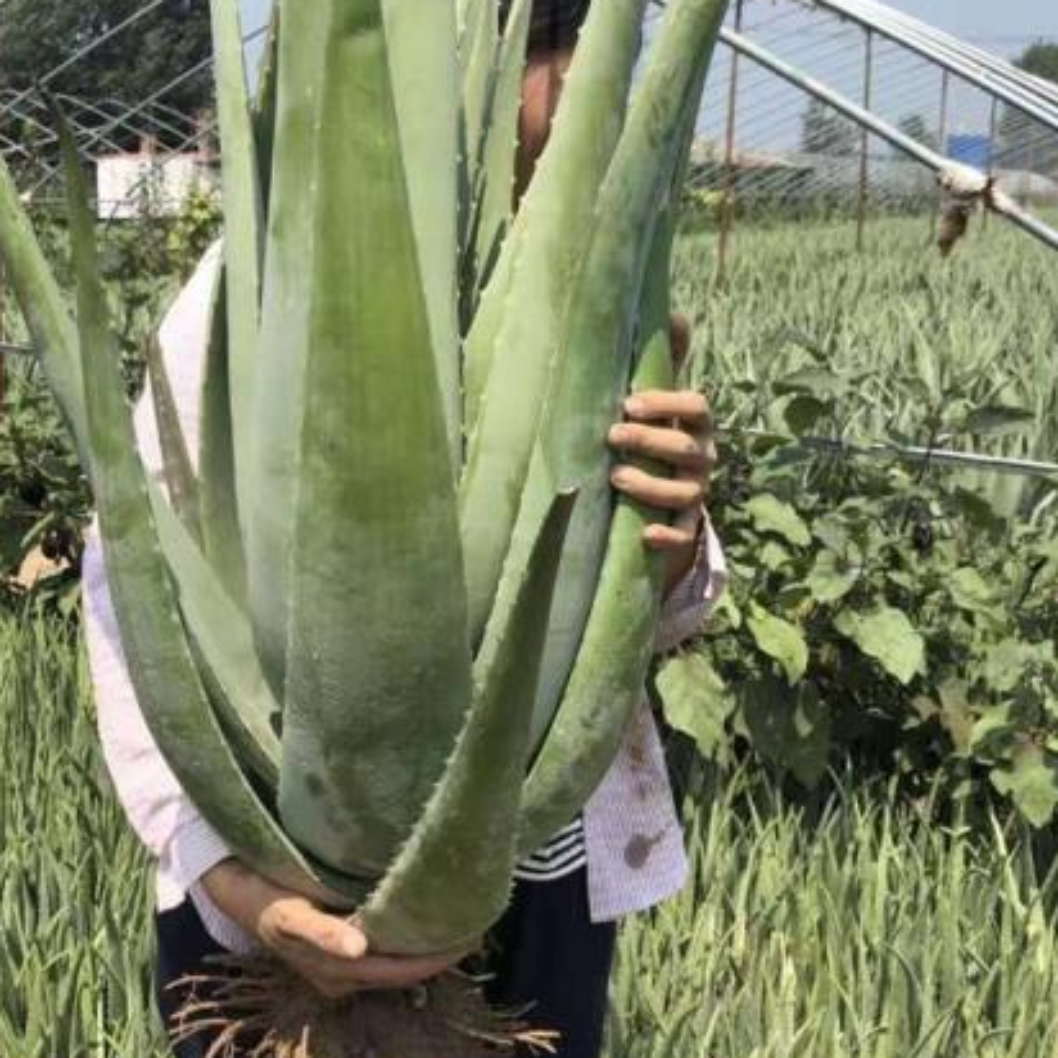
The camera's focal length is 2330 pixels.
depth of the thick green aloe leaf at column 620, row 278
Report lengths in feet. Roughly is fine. 5 ft
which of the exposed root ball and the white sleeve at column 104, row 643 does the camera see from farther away The white sleeve
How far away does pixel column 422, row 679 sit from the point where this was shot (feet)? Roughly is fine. 4 ft
